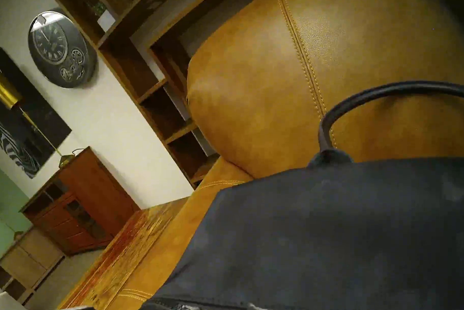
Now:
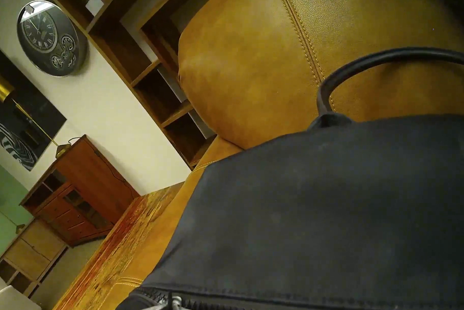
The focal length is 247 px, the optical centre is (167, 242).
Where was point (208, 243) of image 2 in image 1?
[219, 262]
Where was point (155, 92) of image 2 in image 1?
[160, 110]
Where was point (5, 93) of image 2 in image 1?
[13, 101]
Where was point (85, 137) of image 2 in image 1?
[89, 148]
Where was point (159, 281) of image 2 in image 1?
[172, 293]
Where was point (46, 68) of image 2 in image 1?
[54, 79]
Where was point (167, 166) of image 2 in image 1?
[169, 181]
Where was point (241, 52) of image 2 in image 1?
[248, 80]
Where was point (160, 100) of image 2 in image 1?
[165, 118]
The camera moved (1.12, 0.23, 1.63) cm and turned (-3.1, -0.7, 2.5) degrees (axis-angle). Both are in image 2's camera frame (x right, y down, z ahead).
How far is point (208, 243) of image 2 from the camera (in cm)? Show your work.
Same point in image 1: (219, 262)
Lens distortion: small
Corrected for the turn = (219, 262) rotated by (3.1, 0.7, -2.5) degrees = (223, 246)
Shift in x = 223 - 208 = 15 px
Pixels from centre = 223 - 167 = 56 px
Depth = (focal length * move right - pixels from centre * move ahead) / shift = (247 * 1.12 - 56 * 1.63) / 15 = (276.64 - 91.28) / 15 = 185.36 / 15 = 12.4 cm
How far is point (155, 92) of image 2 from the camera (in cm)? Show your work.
Same point in image 1: (160, 110)
Lens distortion: too large to triangulate
Estimated depth ≈ 146.6 cm
